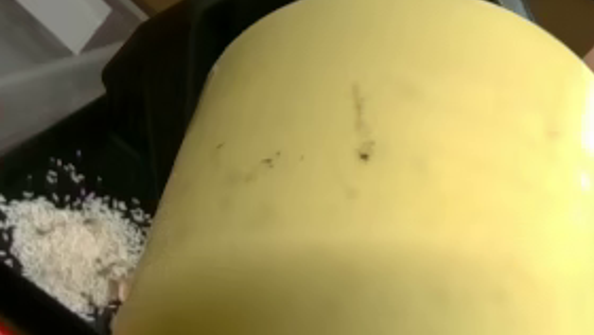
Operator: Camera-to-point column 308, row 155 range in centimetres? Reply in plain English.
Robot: Around 8.0 centimeters.
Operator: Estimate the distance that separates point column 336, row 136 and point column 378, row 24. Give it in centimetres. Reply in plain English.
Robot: approx 1.8 centimeters
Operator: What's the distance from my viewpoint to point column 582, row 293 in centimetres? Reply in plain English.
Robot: It's about 7.6 centimeters away.
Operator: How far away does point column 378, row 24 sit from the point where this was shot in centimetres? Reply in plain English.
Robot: 9.0 centimeters from the camera.
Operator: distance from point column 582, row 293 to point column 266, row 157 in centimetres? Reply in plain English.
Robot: ~4.0 centimeters
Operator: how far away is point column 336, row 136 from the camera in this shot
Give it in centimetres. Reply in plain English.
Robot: I'd say 8.1 centimeters.
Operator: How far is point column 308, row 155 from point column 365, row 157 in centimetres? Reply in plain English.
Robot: Around 0.7 centimeters, point to point.
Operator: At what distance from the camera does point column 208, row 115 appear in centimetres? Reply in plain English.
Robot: Close to 9.6 centimeters.
